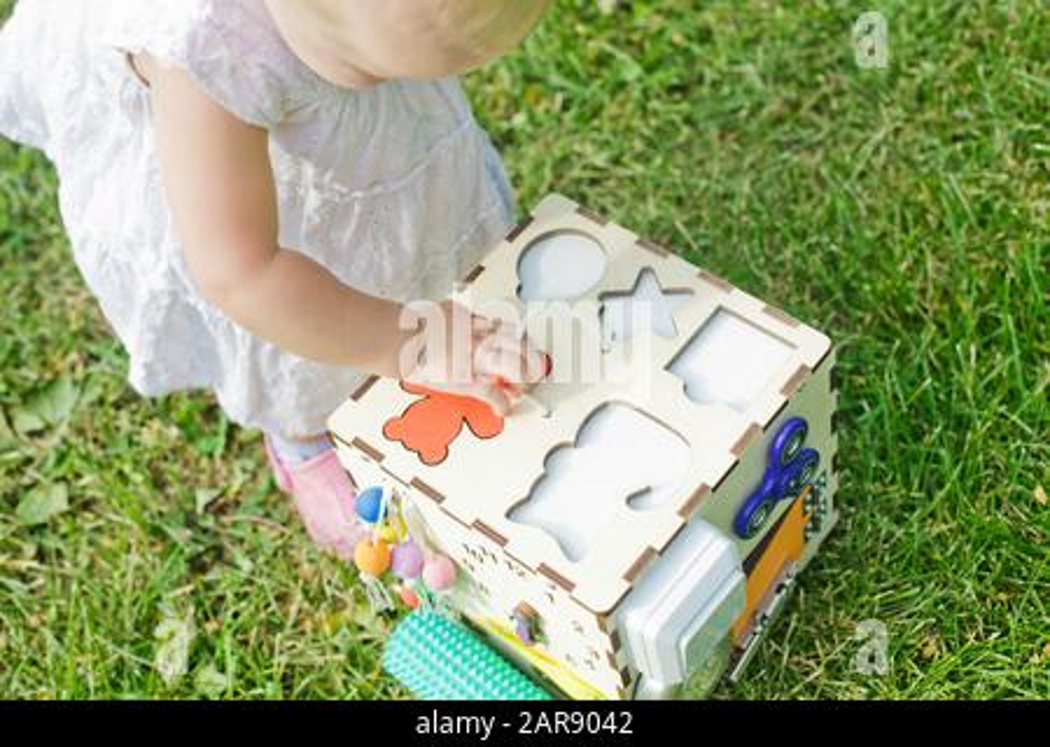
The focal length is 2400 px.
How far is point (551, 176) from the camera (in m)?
1.827
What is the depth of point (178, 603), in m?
1.666
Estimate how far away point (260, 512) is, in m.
1.712
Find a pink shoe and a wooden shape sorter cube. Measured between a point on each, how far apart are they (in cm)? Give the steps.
Pink shoe: at (323, 500), depth ~ 166.5 cm
Wooden shape sorter cube: at (614, 463), depth ~ 137.7 cm
Gap in the image plane ~ 19.5 cm
Depth gap = 166.5 - 137.7 = 28.8 cm
Distance = sqrt(gap in the image plane**2 + depth gap**2) = sqrt(19.5**2 + 28.8**2) = 34.8 cm
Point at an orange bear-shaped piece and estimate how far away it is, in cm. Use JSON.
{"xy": [439, 423], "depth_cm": 139.9}
